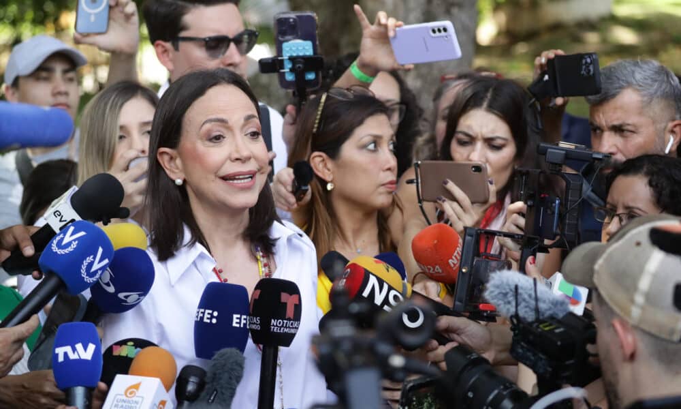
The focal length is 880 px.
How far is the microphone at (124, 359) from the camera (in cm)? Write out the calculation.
Opposite edges: (101, 380), (145, 339)
Physical size across the view ≈ 20.1 cm
Size in the image = √((145 − 101)² + (380 − 339)²) = 60 px
Depth = focal length × physical size ÷ size in the image = 880 × 20.1 ÷ 60 = 294.8 cm
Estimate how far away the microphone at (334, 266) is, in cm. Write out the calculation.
Opposite edges: (323, 255), (341, 277)
Physical size across the view ≈ 11.5 cm
Size in the image = √((341 − 323)² + (277 − 255)²) = 28 px
Depth = focal length × physical size ÷ size in the image = 880 × 11.5 ÷ 28 = 361.4 cm
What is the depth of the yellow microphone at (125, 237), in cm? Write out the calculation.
Opposite edges: (106, 235), (147, 236)
Physical size across the view ≈ 14.9 cm
Size in the image = √((147 − 106)² + (236 − 235)²) = 41 px
Depth = focal length × physical size ÷ size in the image = 880 × 14.9 ÷ 41 = 319.8 cm
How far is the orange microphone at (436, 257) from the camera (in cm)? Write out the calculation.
Opposite edges: (437, 223), (438, 282)
Physical size across the view ≈ 25.1 cm
Size in the image = √((438 − 437)² + (282 − 223)²) = 59 px
Depth = focal length × physical size ÷ size in the image = 880 × 25.1 ÷ 59 = 374.4 cm
